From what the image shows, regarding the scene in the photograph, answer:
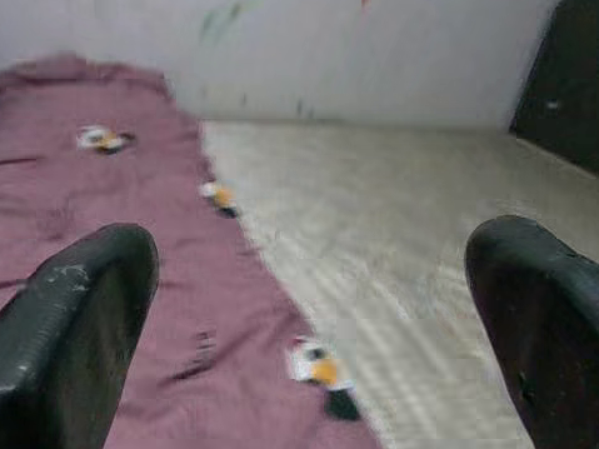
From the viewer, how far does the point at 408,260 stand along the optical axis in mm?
940

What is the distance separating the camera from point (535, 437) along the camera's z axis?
3.16 inches

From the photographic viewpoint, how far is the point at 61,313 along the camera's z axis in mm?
65

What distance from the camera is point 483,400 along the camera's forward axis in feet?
2.179

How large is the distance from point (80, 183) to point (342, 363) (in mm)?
571

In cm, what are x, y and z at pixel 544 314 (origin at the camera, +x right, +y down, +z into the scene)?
(3.6, 1.3, 7.7)

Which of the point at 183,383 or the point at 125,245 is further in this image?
the point at 183,383

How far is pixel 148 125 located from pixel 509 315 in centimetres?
117.0

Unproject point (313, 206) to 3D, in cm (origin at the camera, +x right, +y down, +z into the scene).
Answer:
(2.8, -3.7, 106.5)

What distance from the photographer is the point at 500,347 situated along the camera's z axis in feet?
0.297

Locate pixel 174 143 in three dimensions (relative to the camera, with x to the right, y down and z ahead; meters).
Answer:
(-0.283, -0.184, 1.141)

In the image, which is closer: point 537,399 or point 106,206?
point 537,399

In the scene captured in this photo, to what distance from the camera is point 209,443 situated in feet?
1.671

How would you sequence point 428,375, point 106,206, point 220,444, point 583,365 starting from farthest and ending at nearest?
1. point 106,206
2. point 428,375
3. point 220,444
4. point 583,365

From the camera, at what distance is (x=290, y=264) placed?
86.2 centimetres

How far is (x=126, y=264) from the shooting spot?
8.5 cm

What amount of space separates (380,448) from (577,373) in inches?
21.26

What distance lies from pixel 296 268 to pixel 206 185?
256 mm

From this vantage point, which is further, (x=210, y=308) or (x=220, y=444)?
(x=210, y=308)

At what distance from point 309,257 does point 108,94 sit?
666mm

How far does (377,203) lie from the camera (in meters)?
1.141

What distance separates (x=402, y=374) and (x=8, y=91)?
1027 mm

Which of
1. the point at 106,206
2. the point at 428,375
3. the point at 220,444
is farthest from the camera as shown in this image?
the point at 106,206
